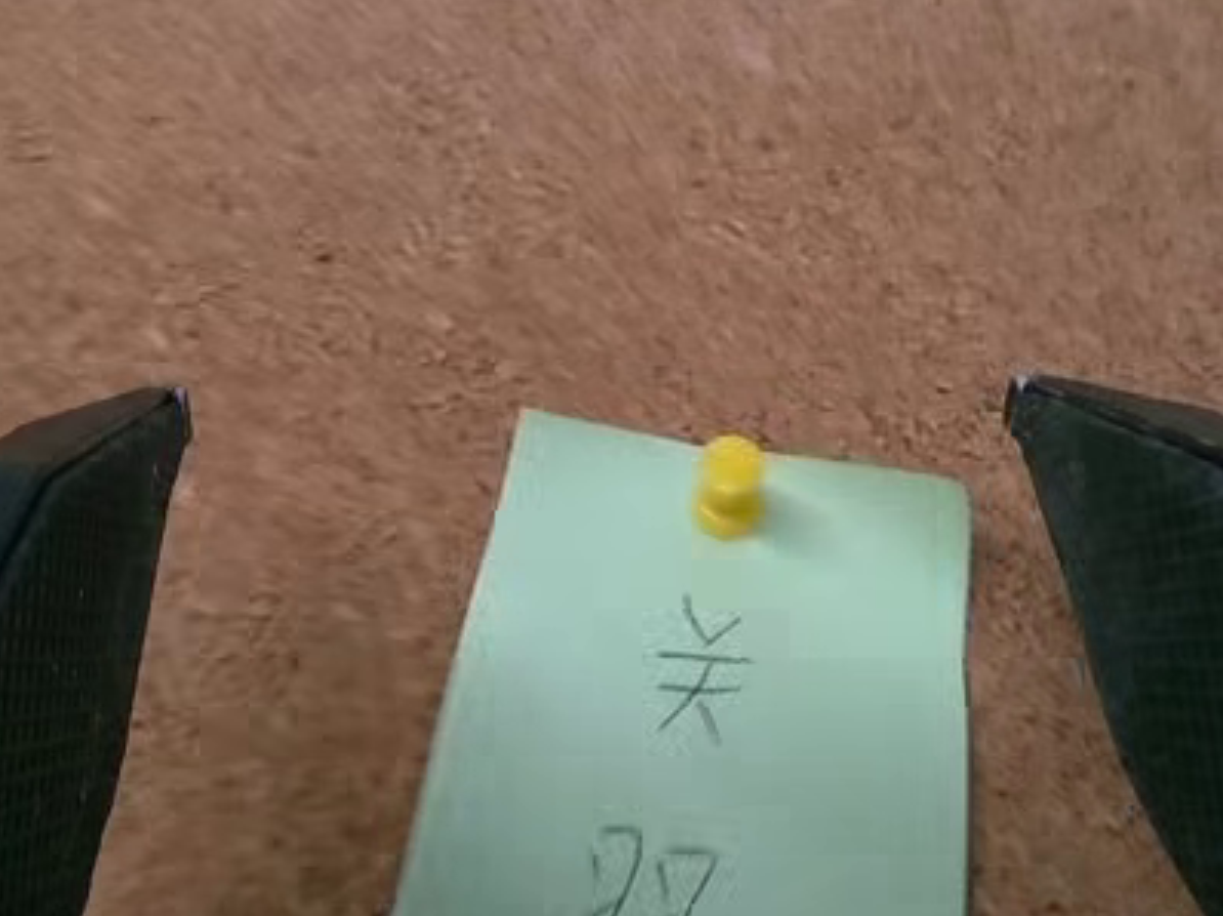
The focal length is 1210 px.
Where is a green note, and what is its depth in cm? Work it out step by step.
Location: (689, 834)
Edge pixels: (437, 731), (965, 740)
Apparent size = sqrt((965 - 437)^2 + (740 - 731)^2) = 528 px
Real size ≈ 5.2 cm
Distance from the camera = focal length * real size / apparent size = 1210 * 5.2 / 528 = 11.9 cm
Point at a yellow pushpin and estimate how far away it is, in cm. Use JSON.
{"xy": [729, 465], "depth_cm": 12.6}
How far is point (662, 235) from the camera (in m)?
0.159
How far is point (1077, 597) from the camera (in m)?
0.093
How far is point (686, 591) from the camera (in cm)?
12.9
